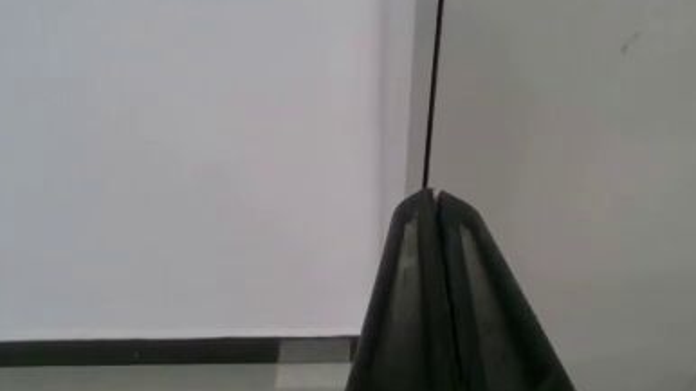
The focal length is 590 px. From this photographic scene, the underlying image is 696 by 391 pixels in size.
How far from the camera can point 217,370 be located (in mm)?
864

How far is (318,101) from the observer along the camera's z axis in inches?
22.64

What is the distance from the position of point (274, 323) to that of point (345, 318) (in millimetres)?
97

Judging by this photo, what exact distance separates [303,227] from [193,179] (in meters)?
0.13

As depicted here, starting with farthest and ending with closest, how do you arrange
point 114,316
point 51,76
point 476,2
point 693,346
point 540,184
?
point 114,316 → point 51,76 → point 693,346 → point 540,184 → point 476,2

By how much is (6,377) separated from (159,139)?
1.656ft

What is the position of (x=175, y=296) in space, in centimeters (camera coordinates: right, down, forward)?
(-22.4, 13.2, 77.1)

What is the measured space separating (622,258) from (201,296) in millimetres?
570

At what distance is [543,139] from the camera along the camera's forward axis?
0.893ft

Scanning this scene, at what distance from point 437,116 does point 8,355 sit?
82.5 centimetres

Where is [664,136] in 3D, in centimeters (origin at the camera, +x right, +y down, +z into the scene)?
(15.0, -2.8, 27.3)

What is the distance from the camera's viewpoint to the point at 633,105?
260 mm

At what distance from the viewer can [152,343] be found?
833 mm

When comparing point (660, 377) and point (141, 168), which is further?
point (141, 168)

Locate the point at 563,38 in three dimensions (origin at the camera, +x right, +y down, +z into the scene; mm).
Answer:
(87, -63, 238)

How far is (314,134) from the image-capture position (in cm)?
60.0

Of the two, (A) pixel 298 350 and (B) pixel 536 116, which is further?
(A) pixel 298 350

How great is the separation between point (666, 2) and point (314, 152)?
0.42 m

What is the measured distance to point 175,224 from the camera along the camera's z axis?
68.5cm

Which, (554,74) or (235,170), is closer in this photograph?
(554,74)

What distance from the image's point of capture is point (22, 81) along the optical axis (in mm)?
568

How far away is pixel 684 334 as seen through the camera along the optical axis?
0.39 metres

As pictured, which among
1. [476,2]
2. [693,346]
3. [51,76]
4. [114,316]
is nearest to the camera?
[476,2]
